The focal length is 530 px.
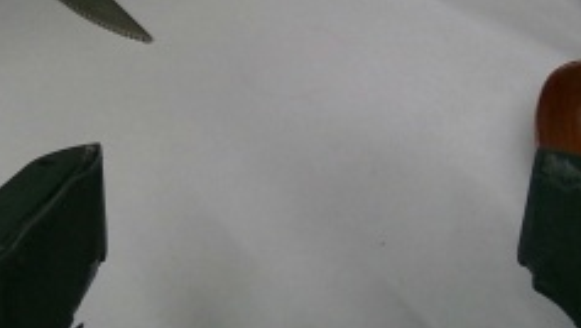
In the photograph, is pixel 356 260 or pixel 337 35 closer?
pixel 356 260

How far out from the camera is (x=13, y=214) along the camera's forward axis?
0.222 feet

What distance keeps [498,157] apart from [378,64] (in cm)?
5.2

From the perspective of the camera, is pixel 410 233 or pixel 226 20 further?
pixel 226 20

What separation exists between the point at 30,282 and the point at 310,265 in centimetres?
8.2

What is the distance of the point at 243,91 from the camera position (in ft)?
0.591

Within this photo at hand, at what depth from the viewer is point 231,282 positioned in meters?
0.137

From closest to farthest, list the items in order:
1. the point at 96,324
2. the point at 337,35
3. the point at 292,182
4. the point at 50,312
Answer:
the point at 50,312 → the point at 96,324 → the point at 292,182 → the point at 337,35

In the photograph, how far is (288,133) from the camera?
0.548 feet

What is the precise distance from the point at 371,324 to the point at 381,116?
67mm

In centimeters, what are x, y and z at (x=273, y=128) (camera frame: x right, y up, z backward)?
(-0.6, 1.1, -16.9)

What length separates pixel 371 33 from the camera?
19.5 cm

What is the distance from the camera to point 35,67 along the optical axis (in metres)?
0.198

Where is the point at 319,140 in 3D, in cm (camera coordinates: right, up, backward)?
(0.9, 0.7, -16.4)

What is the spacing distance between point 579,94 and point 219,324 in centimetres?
11.0

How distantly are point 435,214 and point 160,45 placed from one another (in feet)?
0.392

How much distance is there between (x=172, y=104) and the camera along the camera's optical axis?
0.588 feet

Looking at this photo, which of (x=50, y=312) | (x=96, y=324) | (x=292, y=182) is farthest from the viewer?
(x=292, y=182)

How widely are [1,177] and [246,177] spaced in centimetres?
7.9

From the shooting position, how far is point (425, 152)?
0.158 m

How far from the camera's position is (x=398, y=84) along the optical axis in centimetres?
17.7

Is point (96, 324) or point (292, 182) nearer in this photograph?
point (96, 324)

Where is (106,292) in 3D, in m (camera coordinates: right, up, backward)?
(-0.048, -0.033, -0.137)
